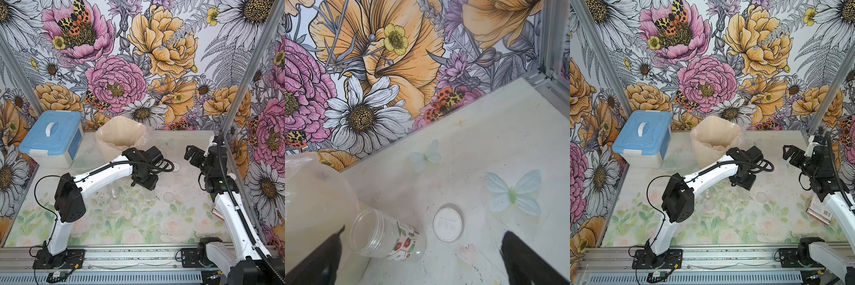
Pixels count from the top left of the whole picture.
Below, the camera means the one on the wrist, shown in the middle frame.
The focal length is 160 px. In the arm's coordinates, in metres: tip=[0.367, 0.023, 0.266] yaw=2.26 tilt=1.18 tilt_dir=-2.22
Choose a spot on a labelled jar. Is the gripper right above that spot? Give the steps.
Labelled jar: at (386, 236)
Going straight down, the gripper lands at: (493, 267)
Error right in the image ≈ -0.127 m
Error up in the image ≈ 0.032 m
Image right, in the arm's axes = (cos(yaw), sin(yaw)) = (cos(2.26), sin(2.26)) = (-0.636, 0.772)
Image up, in the arm's axes = (-sin(yaw), cos(yaw)) = (-0.772, -0.636)
Move = error right · image right + error up · image up = -0.127 · (-0.636, 0.772) + 0.032 · (-0.772, -0.636) = (0.056, -0.118) m
Target = tip + move = (0.367, 0.023) + (0.056, -0.118) = (0.423, -0.095) m
Distance to move = √(0.056² + (-0.118)²) = 0.131 m
Lined up (within 0.02 m)? 0.131 ≥ 0.02, so no
